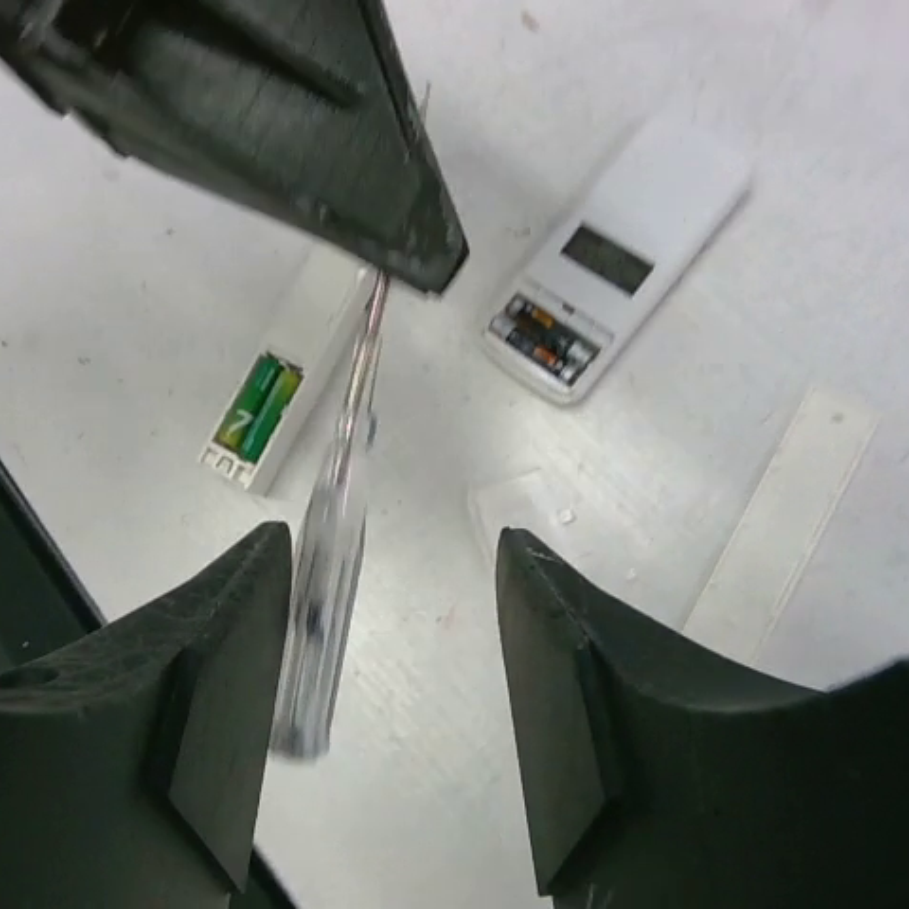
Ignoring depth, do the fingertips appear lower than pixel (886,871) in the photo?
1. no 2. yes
1. no
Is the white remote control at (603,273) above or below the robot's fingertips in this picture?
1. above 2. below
1. above
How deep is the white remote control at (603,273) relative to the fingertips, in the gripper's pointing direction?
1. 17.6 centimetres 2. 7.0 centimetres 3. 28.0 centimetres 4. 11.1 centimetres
1. 17.6 centimetres
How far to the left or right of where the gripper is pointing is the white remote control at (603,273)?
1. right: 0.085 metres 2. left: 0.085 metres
1. right: 0.085 metres
